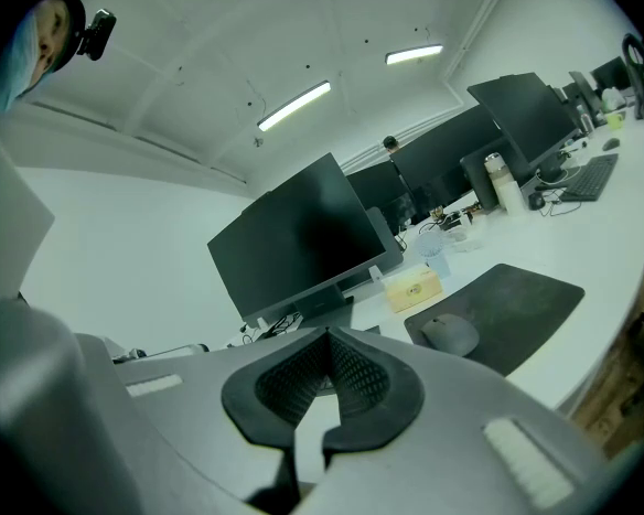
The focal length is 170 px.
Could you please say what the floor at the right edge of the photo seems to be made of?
It seems to be made of wood or a wood-look material.

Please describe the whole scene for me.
This is a tilted, wide-angle view of an office with a long white desk holding several dark monitors, a keyboard, mice, a tissue pack and a bottle. A gripper with black fingers is in the foreground, and a person wearing a face mask is partly visible in the upper left corner. The walls and ceiling are white.

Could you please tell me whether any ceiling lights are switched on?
Yes, they are on.

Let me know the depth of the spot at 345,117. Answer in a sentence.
The camera is 2.98 meters from the spot at 345,117.

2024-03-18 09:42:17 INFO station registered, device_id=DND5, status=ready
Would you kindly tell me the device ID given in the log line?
DND5

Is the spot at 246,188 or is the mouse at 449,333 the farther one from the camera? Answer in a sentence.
The spot at 246,188 is the more distant one.

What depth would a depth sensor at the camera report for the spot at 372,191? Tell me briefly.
Depth: 0.83 meters.

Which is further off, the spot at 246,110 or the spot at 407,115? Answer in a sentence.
The spot at 407,115 is further away.

